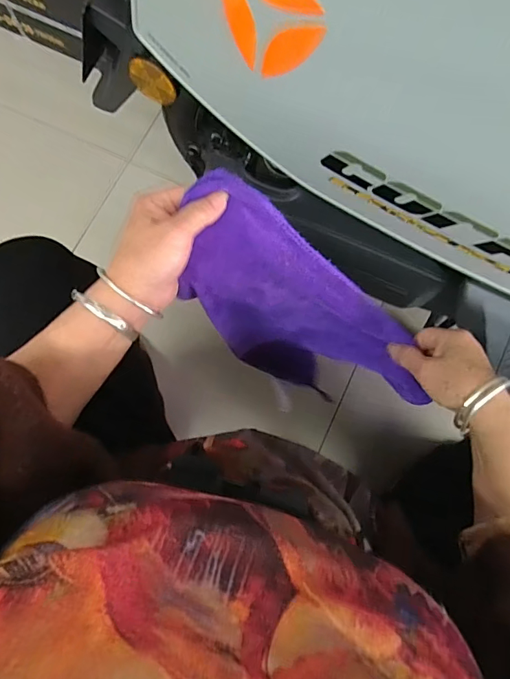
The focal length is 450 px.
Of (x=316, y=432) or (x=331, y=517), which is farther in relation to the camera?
(x=316, y=432)

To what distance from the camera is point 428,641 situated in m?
0.210

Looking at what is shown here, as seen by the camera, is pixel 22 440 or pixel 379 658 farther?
pixel 22 440

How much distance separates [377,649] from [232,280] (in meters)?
0.302

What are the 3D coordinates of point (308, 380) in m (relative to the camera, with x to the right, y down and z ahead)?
(0.082, 0.063, 0.682)

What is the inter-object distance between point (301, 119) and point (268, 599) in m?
0.553

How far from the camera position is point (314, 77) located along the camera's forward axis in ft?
1.811

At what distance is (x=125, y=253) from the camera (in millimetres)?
343

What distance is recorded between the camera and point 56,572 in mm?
188

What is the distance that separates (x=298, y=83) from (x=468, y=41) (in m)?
0.194

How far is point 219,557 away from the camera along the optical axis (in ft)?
0.711

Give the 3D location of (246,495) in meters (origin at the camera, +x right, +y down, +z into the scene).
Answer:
(-0.006, 0.108, 0.307)

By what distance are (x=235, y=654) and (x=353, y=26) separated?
603 mm

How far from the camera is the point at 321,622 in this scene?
0.203 meters

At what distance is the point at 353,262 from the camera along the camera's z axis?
576 millimetres

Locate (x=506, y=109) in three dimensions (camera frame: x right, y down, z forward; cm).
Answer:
(27.9, -25.5, 49.4)

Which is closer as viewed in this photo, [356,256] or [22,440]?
[22,440]

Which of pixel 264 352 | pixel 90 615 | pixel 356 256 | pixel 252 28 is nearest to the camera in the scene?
pixel 90 615

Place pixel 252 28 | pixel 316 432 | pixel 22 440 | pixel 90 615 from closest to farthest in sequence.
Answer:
pixel 90 615
pixel 22 440
pixel 252 28
pixel 316 432

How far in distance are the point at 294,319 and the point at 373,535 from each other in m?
0.233

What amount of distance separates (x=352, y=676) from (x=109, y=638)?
10.4 centimetres

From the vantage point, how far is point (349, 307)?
0.426 metres

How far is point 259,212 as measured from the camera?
1.231ft
